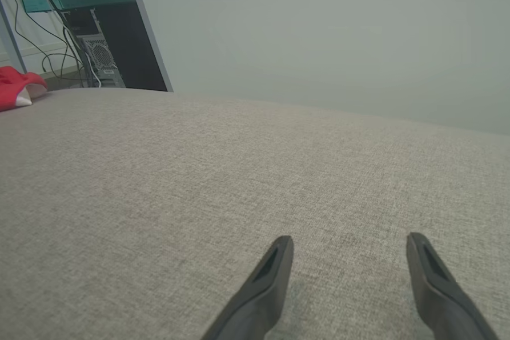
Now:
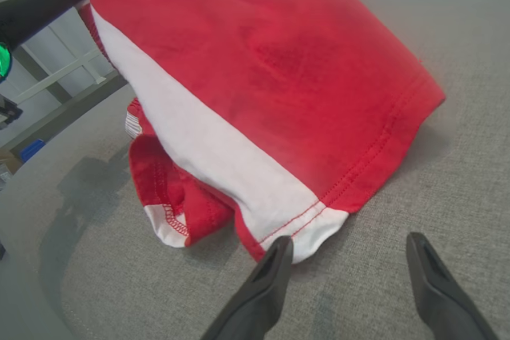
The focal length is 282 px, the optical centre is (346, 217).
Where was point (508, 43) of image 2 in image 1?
[338, 191]
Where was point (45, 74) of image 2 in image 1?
out of view
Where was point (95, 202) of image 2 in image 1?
out of view
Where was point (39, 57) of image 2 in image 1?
out of view
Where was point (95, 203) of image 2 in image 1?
out of view
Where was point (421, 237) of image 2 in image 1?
on the gripper
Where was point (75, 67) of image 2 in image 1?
out of view
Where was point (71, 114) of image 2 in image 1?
out of view
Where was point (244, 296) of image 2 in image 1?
on the gripper
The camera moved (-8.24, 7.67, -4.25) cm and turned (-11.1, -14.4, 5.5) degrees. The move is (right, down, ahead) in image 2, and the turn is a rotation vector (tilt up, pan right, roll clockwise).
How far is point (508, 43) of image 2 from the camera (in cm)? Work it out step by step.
Same point in image 1: (338, 191)
Lens distortion: small
Without the rotation = (338, 191) rotated by (11.1, 14.4, -5.5) degrees = (406, 130)
Shift in x = 406 − 508 = -102 px
Pixels from centre = 406 − 346 = 60 px
Depth = (focal length × move right − pixels from centre × move ahead) / shift = (282 × (-8.24) − 60 × (-4.25)) / (-102) = (-2323.68 − (-255)) / (-102) = -2068.68 / (-102) = 20.3 cm
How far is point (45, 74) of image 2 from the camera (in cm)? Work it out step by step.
Same point in image 1: out of view, so can't triangulate
Estimated depth ≈ 139.2 cm
